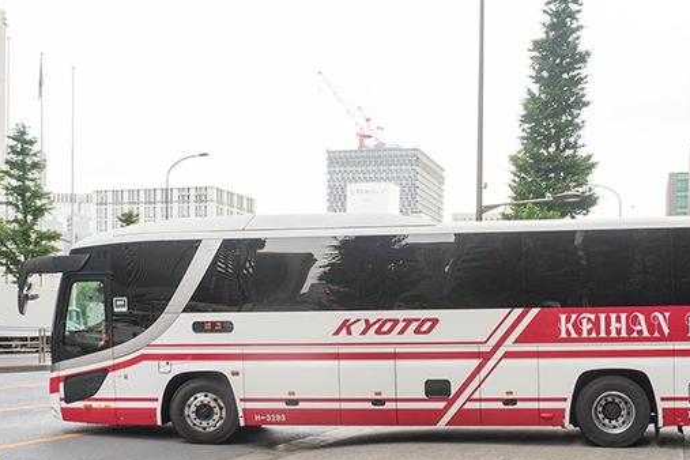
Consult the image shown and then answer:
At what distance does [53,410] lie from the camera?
14.5m

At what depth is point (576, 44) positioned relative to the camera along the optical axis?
56513 mm

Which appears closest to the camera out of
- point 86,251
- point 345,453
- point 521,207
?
point 345,453

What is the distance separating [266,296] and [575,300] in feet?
14.2

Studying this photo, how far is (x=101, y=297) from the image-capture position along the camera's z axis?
14236mm

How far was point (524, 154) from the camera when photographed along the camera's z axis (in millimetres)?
56987

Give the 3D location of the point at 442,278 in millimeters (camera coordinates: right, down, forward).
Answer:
(1369, 674, 13175)

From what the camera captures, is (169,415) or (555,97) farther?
(555,97)

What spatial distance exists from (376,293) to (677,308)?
409 centimetres

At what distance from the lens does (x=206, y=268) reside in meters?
13.7

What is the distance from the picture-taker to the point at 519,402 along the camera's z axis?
12802mm

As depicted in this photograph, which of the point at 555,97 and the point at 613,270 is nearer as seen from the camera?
the point at 613,270

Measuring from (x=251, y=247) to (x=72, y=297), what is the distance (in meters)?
2.96

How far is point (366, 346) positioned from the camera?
1322 cm

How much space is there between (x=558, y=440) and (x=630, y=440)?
1253mm

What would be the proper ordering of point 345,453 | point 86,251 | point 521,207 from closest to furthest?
point 345,453, point 86,251, point 521,207

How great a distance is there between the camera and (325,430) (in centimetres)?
1528

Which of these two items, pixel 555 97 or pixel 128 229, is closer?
pixel 128 229

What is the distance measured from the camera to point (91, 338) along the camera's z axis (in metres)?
14.2

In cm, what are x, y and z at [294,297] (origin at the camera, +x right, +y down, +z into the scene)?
(-71, 95, 1347)

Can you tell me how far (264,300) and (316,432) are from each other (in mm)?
2827

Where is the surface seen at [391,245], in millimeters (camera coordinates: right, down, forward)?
(659, 221, 13423)

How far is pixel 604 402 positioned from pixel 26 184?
40020mm
